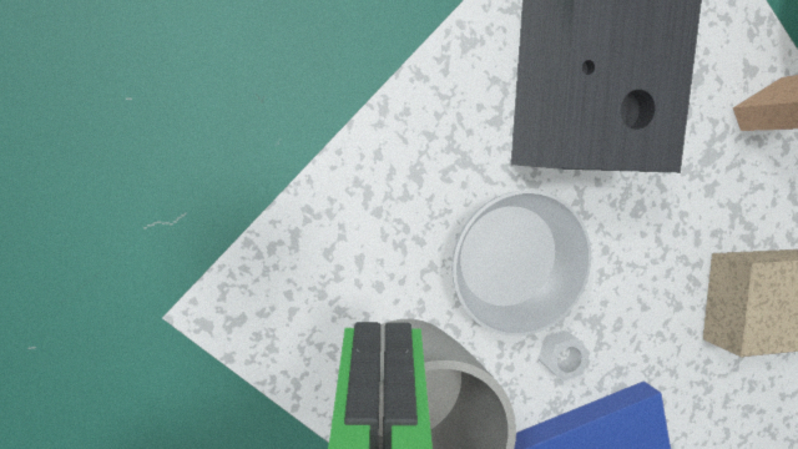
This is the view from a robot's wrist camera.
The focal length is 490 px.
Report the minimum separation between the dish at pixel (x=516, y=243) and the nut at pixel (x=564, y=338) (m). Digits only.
0.016
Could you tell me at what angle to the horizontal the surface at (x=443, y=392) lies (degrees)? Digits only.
0
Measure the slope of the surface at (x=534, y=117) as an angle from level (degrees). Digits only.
90
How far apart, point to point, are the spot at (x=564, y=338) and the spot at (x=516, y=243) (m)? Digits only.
0.051
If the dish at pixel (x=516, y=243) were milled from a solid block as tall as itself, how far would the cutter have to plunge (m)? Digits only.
0.015
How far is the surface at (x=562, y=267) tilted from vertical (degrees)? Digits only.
34
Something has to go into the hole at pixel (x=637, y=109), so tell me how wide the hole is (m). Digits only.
0.015
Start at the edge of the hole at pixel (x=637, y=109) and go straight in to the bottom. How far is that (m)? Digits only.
0.009
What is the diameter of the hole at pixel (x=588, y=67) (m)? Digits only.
0.005
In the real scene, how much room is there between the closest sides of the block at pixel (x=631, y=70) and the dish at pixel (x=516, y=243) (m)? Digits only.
0.010
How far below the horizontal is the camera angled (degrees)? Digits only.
75
